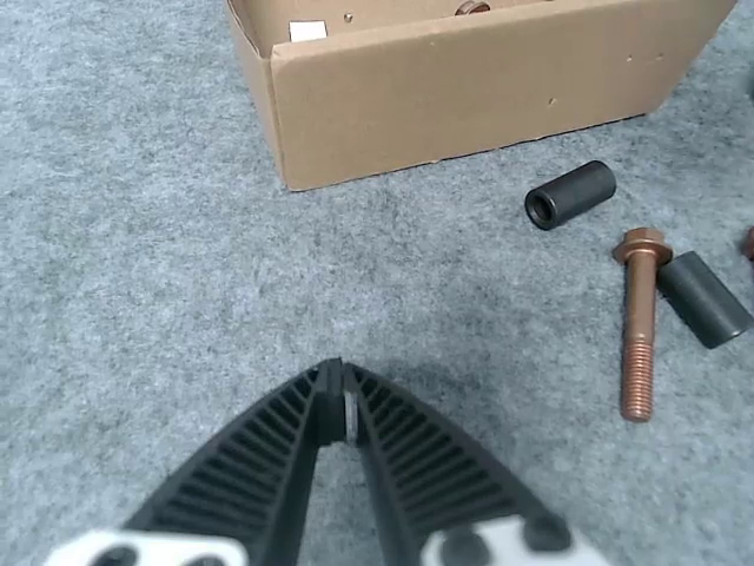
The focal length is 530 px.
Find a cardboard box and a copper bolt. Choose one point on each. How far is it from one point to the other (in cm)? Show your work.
Cardboard box: at (409, 83), depth ≈ 18.5 cm
Copper bolt: at (642, 250), depth ≈ 19.7 cm
Gap across the image ≈ 10.4 cm
Depth gap = 19.7 - 18.5 = 1.2 cm
Distance = √(gap across the image² + depth gap²) = √(10.4² + 1.2²) = 10.5 cm
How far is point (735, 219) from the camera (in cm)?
22.2
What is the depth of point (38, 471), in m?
0.166
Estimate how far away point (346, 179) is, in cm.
22.2
